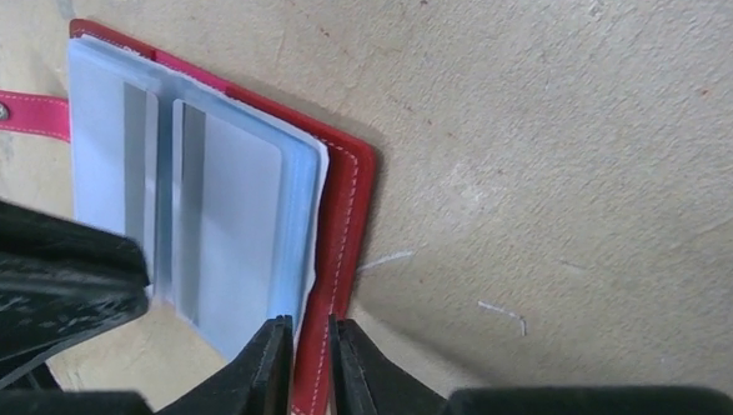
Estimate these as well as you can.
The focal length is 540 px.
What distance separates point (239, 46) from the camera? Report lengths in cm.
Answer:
Around 16.5 centimetres.
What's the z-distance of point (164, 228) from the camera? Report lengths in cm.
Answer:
Around 20.0 centimetres.
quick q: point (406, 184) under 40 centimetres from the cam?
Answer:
Yes.
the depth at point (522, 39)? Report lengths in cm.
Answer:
Around 11.5 centimetres.
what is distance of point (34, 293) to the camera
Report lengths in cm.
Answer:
Around 13.2 centimetres.
